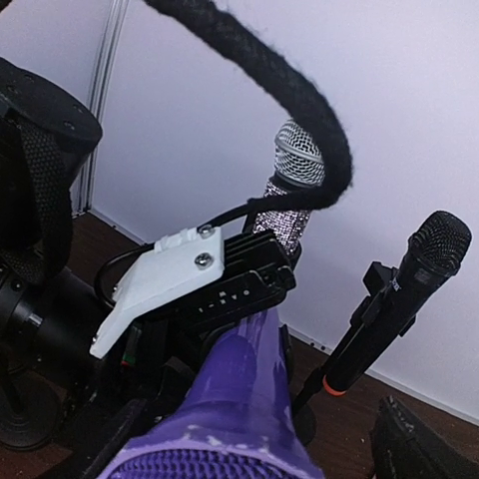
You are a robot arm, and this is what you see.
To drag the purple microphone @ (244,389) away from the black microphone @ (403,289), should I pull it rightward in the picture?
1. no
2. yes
1
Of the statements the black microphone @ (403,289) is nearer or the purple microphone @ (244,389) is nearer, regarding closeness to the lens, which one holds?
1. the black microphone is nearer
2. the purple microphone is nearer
2
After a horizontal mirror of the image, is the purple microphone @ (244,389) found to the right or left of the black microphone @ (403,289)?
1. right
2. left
1
